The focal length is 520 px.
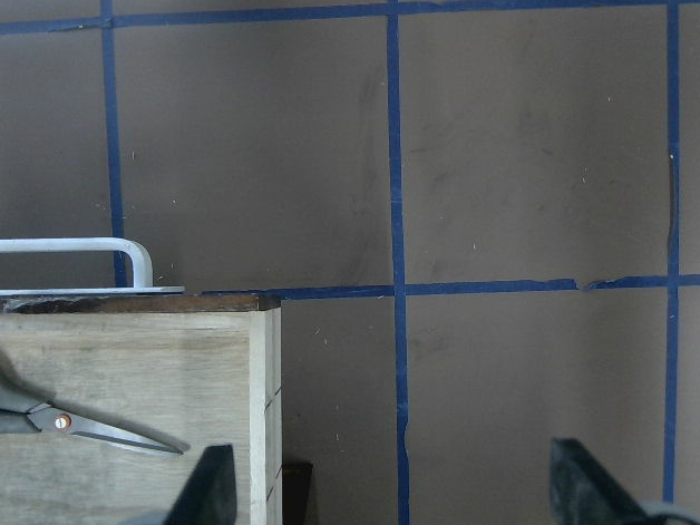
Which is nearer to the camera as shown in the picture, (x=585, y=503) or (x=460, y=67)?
(x=585, y=503)

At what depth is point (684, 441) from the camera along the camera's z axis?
1.504 feet

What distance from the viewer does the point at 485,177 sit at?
0.444 m

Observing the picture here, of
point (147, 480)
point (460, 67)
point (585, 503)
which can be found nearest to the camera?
point (585, 503)

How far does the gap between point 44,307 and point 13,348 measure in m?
0.095

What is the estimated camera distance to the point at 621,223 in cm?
44.6

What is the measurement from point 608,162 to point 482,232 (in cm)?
12.2

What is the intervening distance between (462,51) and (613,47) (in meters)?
0.127

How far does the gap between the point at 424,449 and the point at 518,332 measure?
5.27 inches

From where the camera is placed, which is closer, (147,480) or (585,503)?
(585,503)

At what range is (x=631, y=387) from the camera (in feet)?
1.495

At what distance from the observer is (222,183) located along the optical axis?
0.447 metres

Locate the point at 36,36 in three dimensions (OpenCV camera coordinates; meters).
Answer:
(-0.267, -0.193, 0.439)

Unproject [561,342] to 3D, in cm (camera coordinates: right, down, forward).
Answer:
(18.5, 7.0, 45.4)

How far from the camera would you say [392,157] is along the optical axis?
17.47 inches

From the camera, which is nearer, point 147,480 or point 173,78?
point 147,480

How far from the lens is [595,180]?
443 mm

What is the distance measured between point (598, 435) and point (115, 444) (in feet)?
1.297

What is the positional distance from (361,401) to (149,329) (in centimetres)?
20.1

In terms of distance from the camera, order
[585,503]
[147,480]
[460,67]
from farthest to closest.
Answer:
[460,67], [147,480], [585,503]

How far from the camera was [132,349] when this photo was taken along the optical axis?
0.342 meters

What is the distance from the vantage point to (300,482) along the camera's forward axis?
435 millimetres

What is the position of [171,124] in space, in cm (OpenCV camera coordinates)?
(-15.3, -11.8, 44.3)
